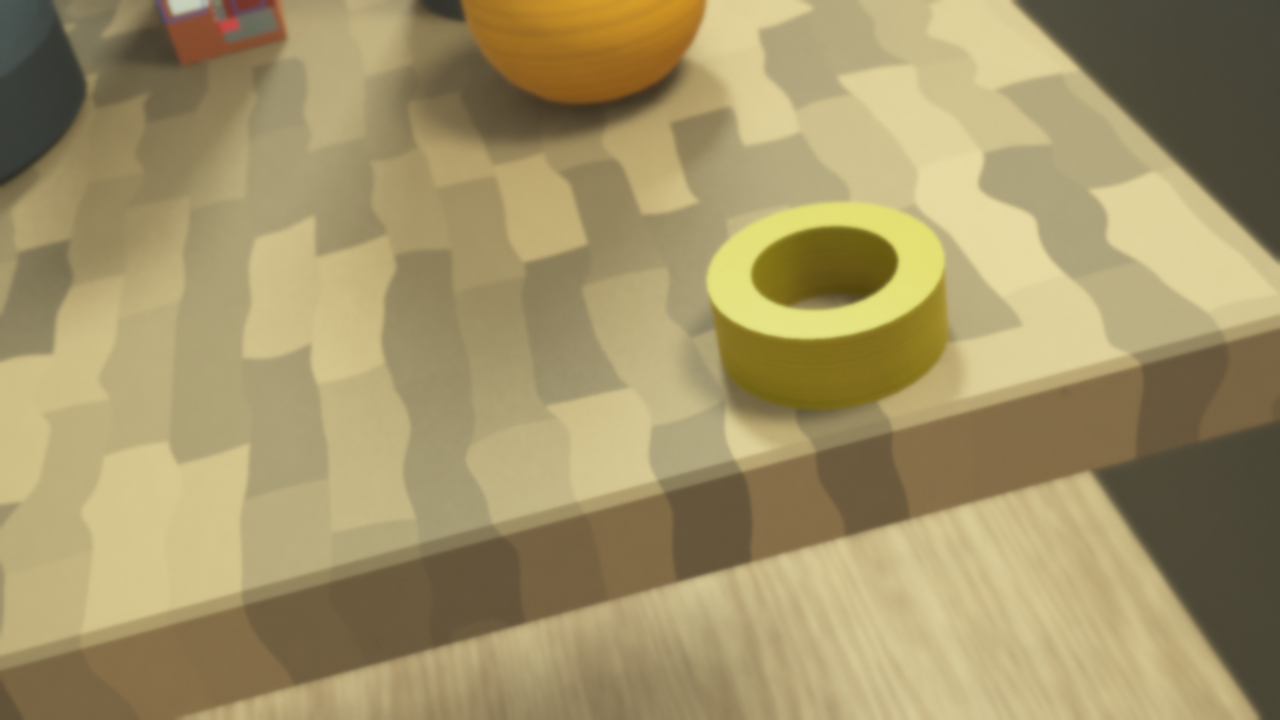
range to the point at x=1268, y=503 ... 1.018 meters
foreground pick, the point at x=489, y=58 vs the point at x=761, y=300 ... the point at x=761, y=300
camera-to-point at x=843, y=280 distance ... 0.356 meters
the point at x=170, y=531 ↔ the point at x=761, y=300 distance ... 0.135 meters
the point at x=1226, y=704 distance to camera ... 1.140 meters
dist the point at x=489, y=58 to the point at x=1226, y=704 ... 0.911 meters
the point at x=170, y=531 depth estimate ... 0.332 meters
